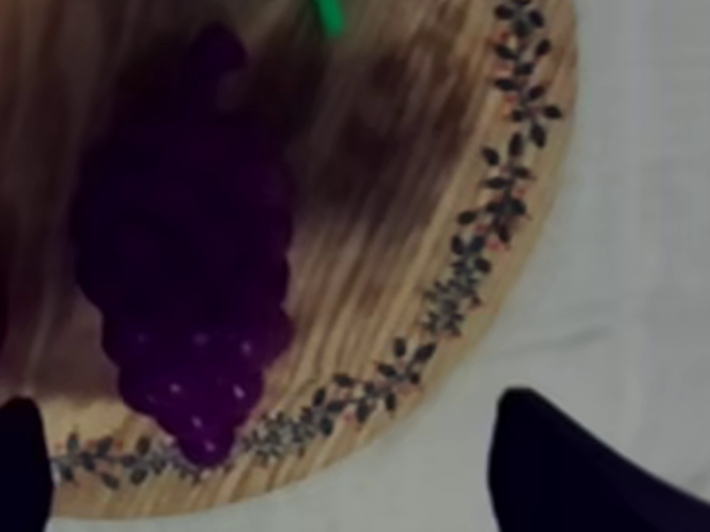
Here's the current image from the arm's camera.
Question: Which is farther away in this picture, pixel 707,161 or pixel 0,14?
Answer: Pixel 707,161.

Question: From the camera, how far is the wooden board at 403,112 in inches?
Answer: 9.6 in.

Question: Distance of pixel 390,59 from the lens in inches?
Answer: 9.3 in.

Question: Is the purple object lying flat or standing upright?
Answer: Lying flat

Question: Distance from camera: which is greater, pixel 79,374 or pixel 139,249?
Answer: Pixel 79,374.

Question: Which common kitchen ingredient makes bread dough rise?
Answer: Yeast

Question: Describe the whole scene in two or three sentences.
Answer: A purple bunch of grapes, shiny like a toy, lies on a round wooden board with a border of dark leaves and small red berries. The board rests on a pale, slightly creased surface, and a bit of something green shows at the top edge. Dark gripper fingers poke in at the lower corners.

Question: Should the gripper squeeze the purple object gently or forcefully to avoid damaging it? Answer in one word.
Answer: Gently

